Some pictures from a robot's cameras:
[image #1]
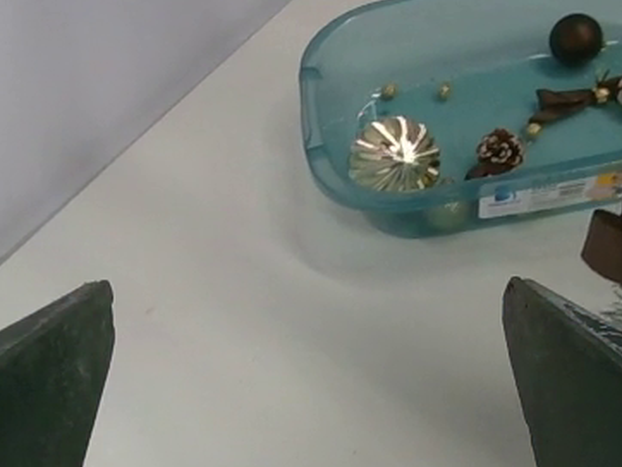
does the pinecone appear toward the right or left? right
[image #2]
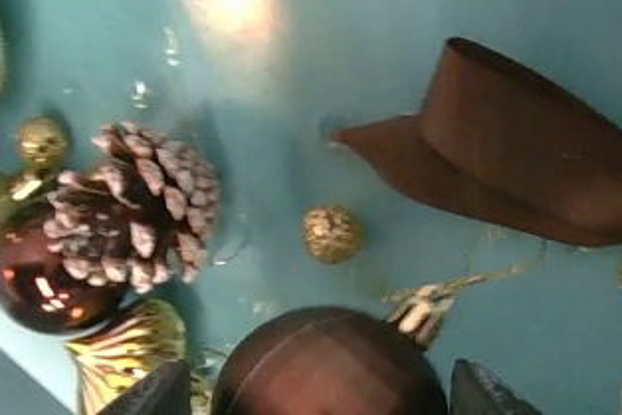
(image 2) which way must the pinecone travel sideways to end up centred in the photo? right
